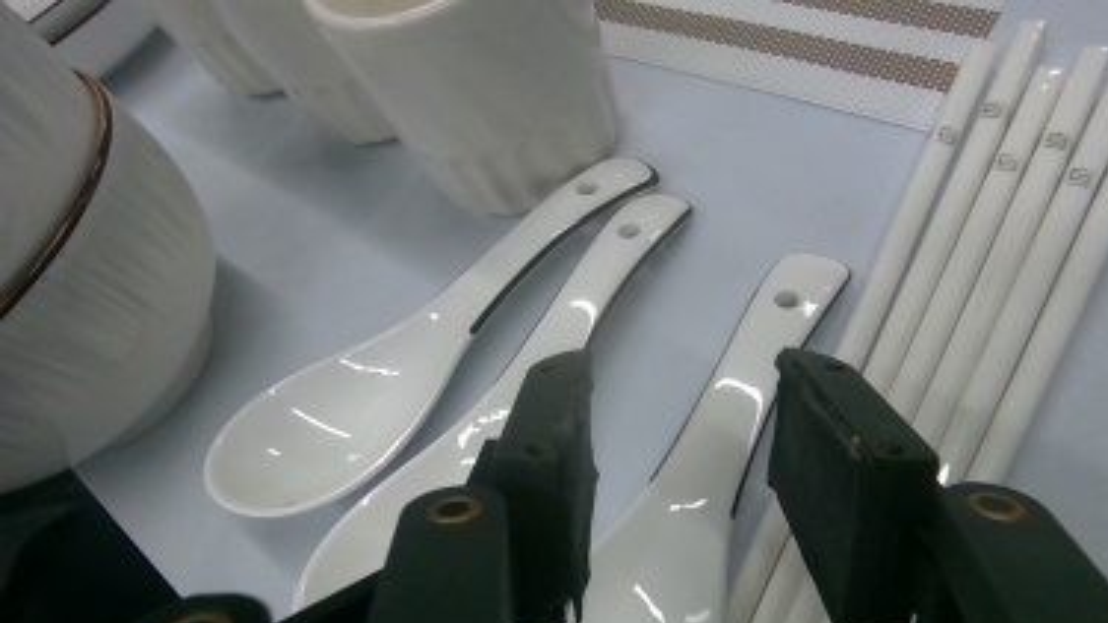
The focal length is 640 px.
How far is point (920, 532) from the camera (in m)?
0.072
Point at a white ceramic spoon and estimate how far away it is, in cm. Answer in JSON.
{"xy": [323, 429], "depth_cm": 15.6}
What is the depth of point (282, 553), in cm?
15.8
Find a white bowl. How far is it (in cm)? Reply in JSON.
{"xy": [107, 332], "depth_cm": 14.2}
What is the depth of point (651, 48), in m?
0.209
